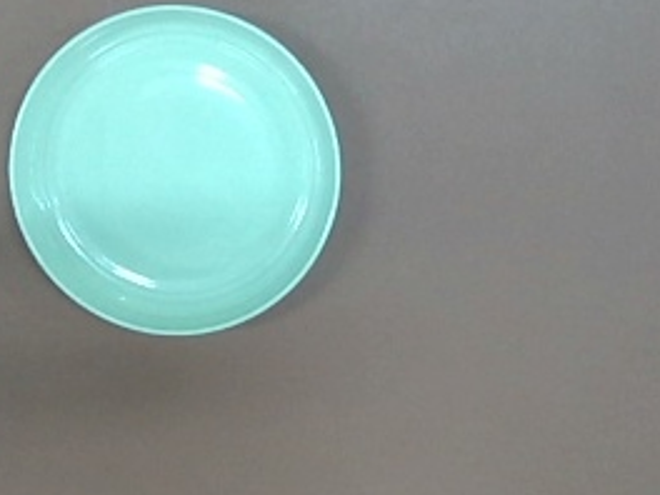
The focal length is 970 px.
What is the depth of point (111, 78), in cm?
59.2
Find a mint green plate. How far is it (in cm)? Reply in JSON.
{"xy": [176, 168], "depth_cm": 60.0}
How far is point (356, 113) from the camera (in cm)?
59.4
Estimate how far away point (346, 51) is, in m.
0.588
